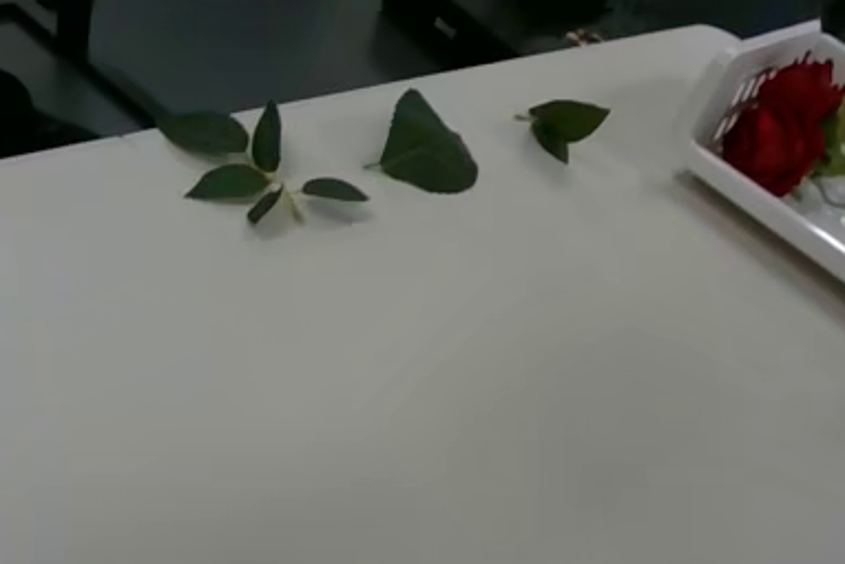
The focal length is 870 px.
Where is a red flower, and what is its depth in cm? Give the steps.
Location: (779, 136)
Edges: (756, 95), (826, 149)
Span in pixels = √((826 - 756)² + (149 - 95)²) = 88 px
Real span ≈ 8.6 cm
Depth = focal length × real span / span in pixels = 870 × 8.6 / 88 = 85.0 cm
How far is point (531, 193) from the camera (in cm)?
70.9
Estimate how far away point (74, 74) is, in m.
1.92
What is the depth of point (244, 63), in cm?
221.1
